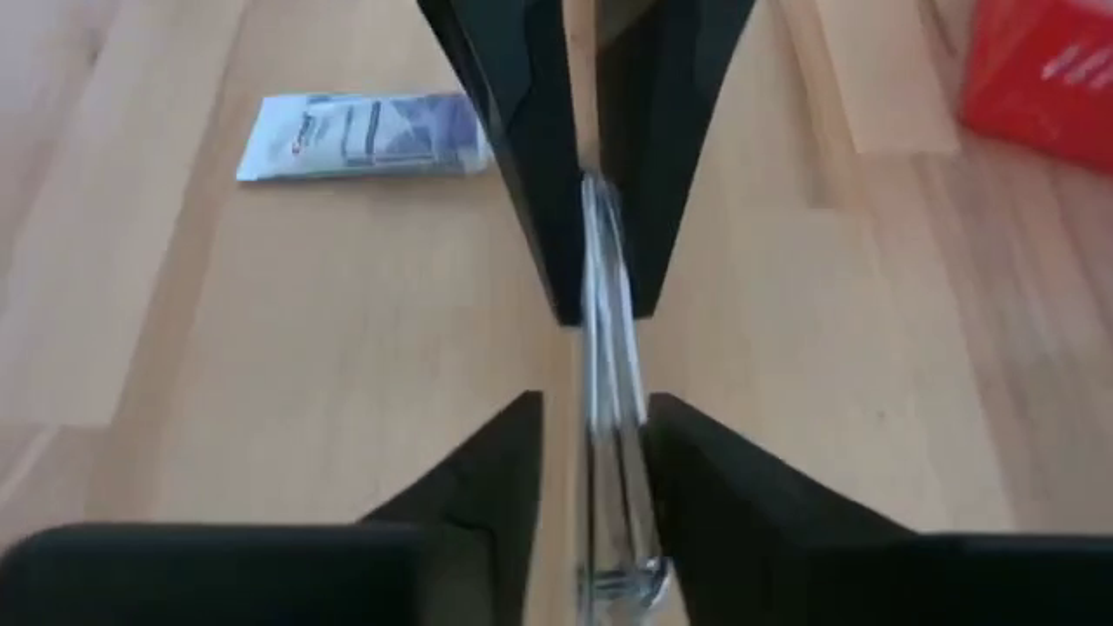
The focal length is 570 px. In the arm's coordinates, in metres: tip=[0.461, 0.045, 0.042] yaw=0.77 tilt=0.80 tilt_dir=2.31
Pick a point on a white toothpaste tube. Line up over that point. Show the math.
White toothpaste tube: pixel (326, 136)
Going straight down, the gripper lands at: (607, 413)
Offset right in the picture ≈ -0.082 m
Offset up in the picture ≈ 0.099 m
Picture right, in the arm's axes = (cos(yaw), sin(yaw)) = (cos(0.77), sin(0.77)) = (0.718, 0.696)
Picture up, in the arm's axes = (-sin(yaw), cos(yaw)) = (-0.696, 0.718)
Move = offset right * picture right + offset up * picture up = -0.082 * (0.718, 0.696) + 0.099 * (-0.696, 0.718) = (-0.128, 0.014) m
Target = tip + move = (0.461, 0.045) + (-0.128, 0.014) = (0.333, 0.059) m
Length of the move = sqrt((-0.128)^2 + 0.014^2) = 0.129 m
Lined up already (within 0.02 m)? 0.129 >= 0.02, so no
